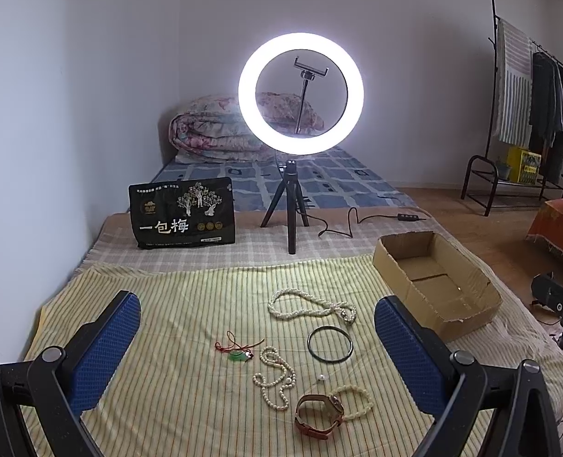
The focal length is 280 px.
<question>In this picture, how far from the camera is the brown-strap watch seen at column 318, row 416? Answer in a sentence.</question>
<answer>The brown-strap watch seen at column 318, row 416 has a depth from the camera of 29.4 centimetres.</answer>
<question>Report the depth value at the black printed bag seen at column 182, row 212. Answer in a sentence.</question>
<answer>From the lens, the black printed bag seen at column 182, row 212 is about 59.4 centimetres away.</answer>
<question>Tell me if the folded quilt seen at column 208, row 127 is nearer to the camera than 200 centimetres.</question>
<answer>yes</answer>
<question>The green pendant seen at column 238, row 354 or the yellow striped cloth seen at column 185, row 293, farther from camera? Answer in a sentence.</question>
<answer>Looking at the green pendant seen at column 238, row 354 and the yellow striped cloth seen at column 185, row 293, the one further back is the yellow striped cloth.</answer>
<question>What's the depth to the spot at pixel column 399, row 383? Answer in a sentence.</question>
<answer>The distance from the camera to the spot at pixel column 399, row 383 comes out to 32.9 centimetres.</answer>
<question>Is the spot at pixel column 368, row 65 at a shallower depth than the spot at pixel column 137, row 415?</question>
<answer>no</answer>
